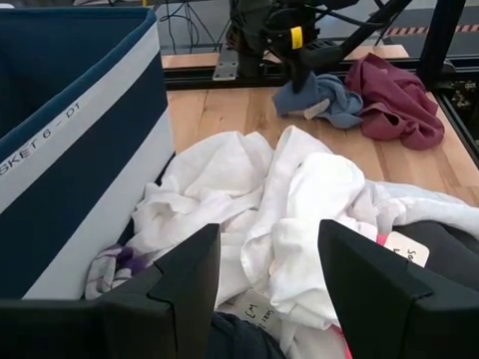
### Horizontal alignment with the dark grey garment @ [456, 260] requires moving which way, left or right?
right

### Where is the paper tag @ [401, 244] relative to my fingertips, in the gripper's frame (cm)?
right: 12.9cm / down: 9.2cm / forward: 15.1cm

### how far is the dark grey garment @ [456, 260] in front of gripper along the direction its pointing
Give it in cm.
16.0cm

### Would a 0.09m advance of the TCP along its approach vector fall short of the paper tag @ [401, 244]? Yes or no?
yes

